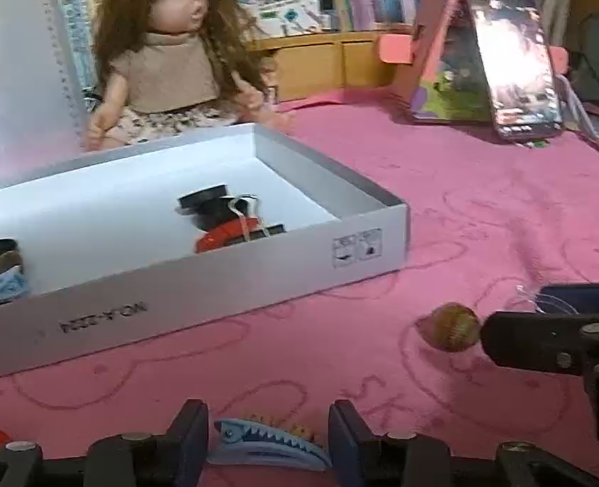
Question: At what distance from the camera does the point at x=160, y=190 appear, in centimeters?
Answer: Somewhere near 39.2 cm.

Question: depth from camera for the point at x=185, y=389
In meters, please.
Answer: 0.197 m.

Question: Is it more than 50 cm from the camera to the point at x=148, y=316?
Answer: no

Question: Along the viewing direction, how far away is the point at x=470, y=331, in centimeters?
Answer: The point at x=470, y=331 sits about 21.1 cm away.

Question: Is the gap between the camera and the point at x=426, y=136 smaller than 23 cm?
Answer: no

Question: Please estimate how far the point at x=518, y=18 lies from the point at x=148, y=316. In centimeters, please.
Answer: Roughly 47.4 cm.

